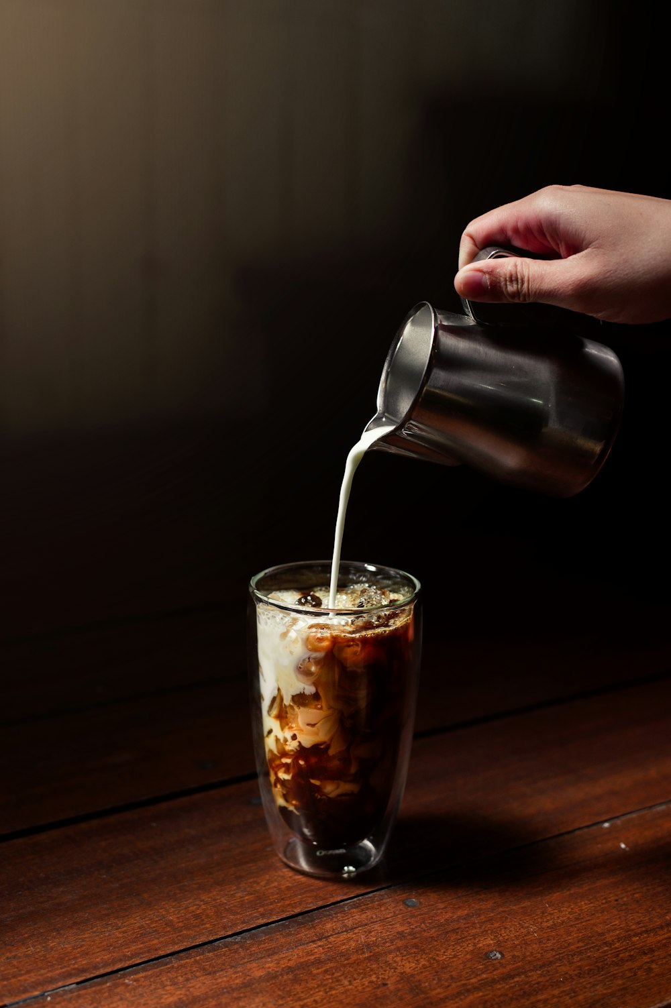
approx. length of the pouring milk stream ... 0.088 meters.
the stainless steel pitcher depth (from camera) ... 0.756 meters.
larger of pair the glass rim and the glass base ... The glass rim.
the pouring milk stream depth estimate ... 0.782 meters.
